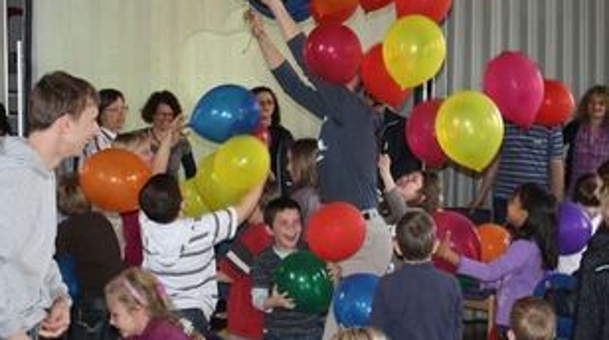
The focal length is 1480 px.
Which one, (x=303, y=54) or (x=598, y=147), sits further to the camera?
(x=598, y=147)

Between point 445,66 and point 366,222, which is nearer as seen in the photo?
point 366,222

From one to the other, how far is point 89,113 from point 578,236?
9.78ft

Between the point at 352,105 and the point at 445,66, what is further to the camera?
the point at 445,66

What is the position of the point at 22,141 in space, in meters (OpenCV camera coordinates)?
(-0.73, -0.07, 3.88)

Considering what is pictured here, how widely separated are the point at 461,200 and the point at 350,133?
4.81 m

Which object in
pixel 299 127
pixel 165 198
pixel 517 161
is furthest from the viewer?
pixel 299 127

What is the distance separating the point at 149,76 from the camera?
9.97 metres

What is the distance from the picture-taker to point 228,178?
591 centimetres

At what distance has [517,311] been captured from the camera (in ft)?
15.2

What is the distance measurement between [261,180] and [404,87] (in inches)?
28.5

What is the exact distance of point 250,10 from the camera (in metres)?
6.70

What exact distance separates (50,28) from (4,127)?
3.74 ft

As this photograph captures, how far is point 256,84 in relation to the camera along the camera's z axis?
400 inches

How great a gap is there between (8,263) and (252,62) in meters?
6.45

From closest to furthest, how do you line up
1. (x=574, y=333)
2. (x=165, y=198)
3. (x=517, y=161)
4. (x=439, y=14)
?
(x=574, y=333) → (x=165, y=198) → (x=439, y=14) → (x=517, y=161)

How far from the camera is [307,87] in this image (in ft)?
19.3

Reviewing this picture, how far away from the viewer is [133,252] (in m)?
6.84

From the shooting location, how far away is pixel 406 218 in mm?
5012

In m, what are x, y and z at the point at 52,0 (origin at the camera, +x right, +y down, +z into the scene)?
(-1.67, -1.12, 9.88)

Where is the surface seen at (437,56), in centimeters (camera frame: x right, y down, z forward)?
(55, -47, 608)

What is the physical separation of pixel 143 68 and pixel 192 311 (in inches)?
177

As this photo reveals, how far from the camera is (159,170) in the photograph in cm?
653
